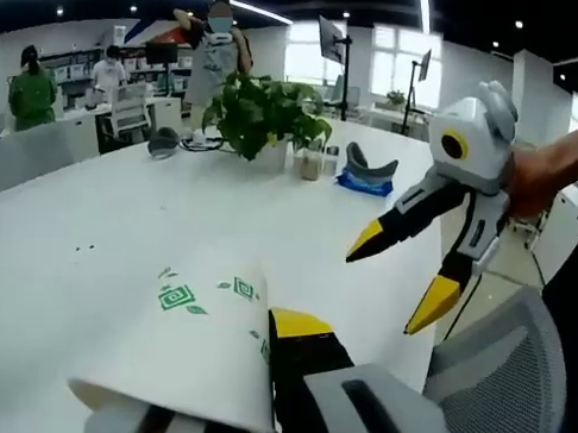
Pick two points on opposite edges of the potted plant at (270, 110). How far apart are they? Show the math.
Real span ≈ 24.4 cm
Edges: (258, 155), (279, 82)
Apparent span = √((279 − 258)² + (155 − 82)²) = 76 px
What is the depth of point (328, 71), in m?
5.284
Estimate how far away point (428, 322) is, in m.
0.134
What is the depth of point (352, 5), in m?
3.870
